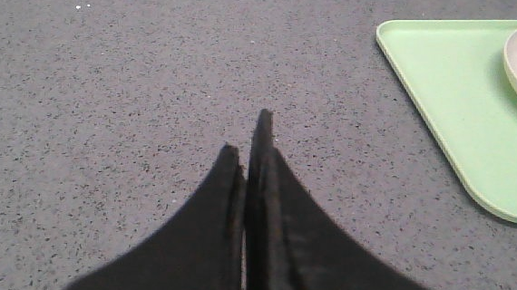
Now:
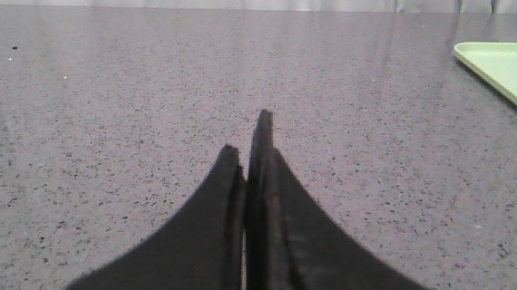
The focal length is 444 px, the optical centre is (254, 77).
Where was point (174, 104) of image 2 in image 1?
[60, 142]
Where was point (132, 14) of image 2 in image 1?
out of view
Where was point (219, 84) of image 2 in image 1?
[117, 99]
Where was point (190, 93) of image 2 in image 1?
[80, 119]
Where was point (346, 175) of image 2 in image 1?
hidden
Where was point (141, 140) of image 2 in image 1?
[17, 216]
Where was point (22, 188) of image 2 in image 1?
out of view
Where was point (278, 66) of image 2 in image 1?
[187, 61]
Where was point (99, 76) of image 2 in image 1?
out of view
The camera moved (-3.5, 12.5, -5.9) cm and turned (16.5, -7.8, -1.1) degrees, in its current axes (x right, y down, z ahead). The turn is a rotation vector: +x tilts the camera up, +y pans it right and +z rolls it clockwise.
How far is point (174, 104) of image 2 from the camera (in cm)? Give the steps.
Same point in image 1: (60, 142)
Lens distortion: small
Corrected for the turn = (60, 142) rotated by (-16.5, 7.8, 1.1) degrees = (113, 272)
Shift in y = 272 - 104 = 168 px
Pixels from centre = 272 - 77 = 195 px
Depth = (focal length * move down - pixels from centre * move ahead) / shift = (444 * 12.5 - 195 * (-5.9)) / 168 = (5550 - (-1150.5)) / 168 = 6700.5 / 168 = 39.9 cm
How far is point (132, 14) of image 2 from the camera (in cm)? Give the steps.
Same point in image 1: out of view, so can't triangulate
Estimated depth ~ 72.7 cm
